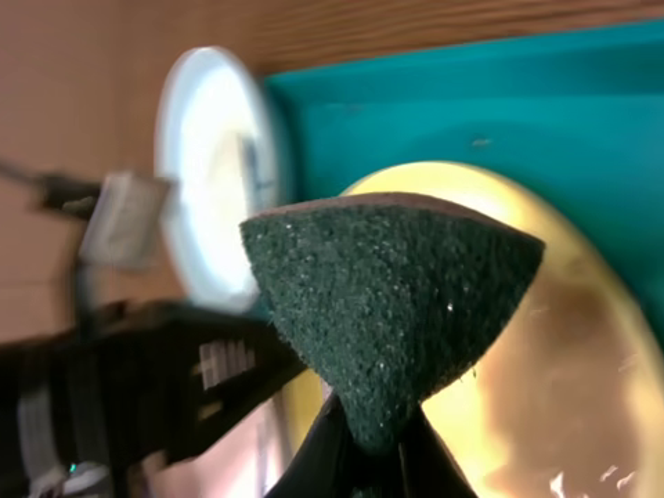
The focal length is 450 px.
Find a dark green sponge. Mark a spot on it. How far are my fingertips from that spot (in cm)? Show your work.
Where the fingertips would meet: at (370, 412), depth ~ 9.5 cm
Dark green sponge: at (394, 274), depth ~ 7.5 cm
Ahead = object depth - fingertip depth = 7.5 - 9.5 = -2.0 cm
Right of the fingertips ~ 0.4 cm
Down from the fingertips ~ -3.0 cm
Straight-line distance = sqrt(ahead**2 + right**2 + down**2) = sqrt((-2.0)**2 + 0.4**2 + (-3.0)**2) = 3.6 cm
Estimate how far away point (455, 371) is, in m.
0.079
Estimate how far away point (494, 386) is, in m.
0.160
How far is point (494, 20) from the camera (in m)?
0.165
